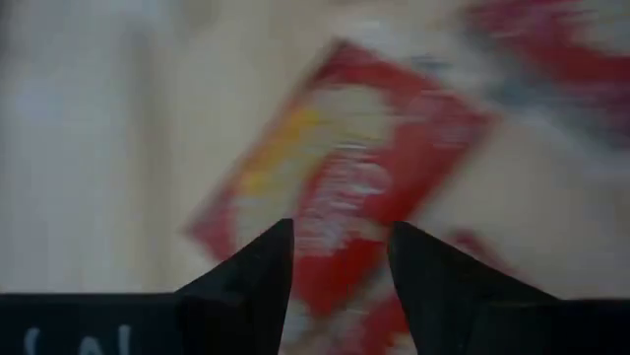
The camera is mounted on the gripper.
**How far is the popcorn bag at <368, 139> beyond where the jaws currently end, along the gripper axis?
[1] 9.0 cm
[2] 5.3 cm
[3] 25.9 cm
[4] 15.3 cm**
[1]

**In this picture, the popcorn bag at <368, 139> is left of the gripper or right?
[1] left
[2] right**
[2]

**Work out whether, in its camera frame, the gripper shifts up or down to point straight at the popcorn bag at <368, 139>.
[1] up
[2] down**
[1]

